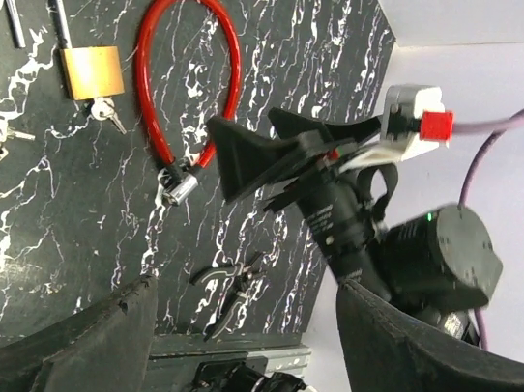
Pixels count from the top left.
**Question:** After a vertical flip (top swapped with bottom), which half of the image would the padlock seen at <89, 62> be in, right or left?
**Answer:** Left

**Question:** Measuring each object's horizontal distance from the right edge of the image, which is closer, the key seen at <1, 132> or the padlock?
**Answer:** The padlock

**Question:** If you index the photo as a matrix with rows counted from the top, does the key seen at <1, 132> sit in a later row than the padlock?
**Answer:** Yes

